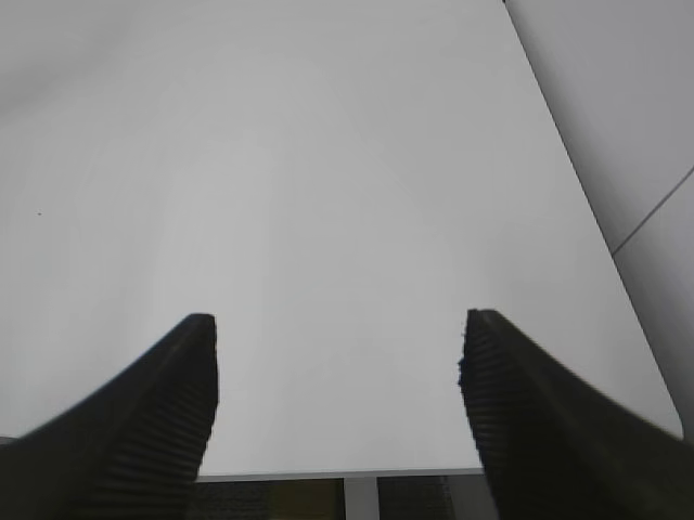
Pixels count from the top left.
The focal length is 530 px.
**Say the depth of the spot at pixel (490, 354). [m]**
0.102

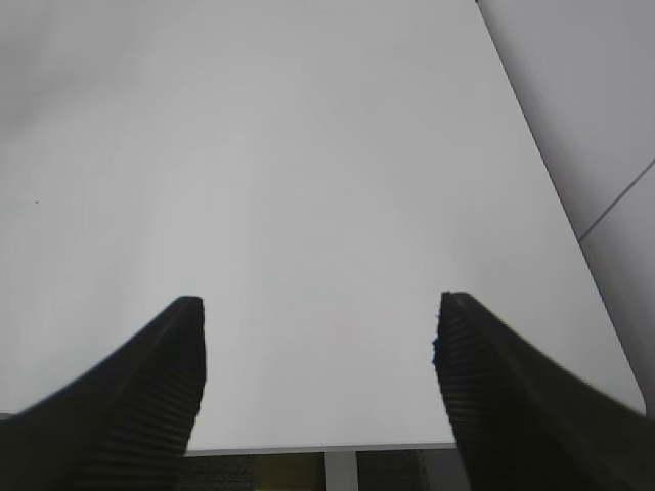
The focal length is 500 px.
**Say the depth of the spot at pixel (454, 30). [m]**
0.645

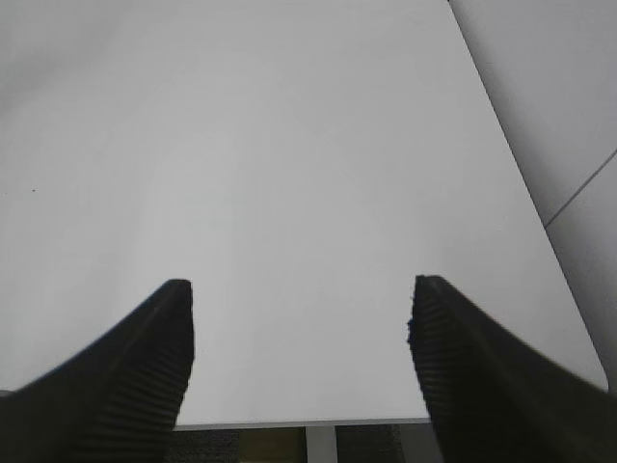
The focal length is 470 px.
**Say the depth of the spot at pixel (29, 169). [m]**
0.418

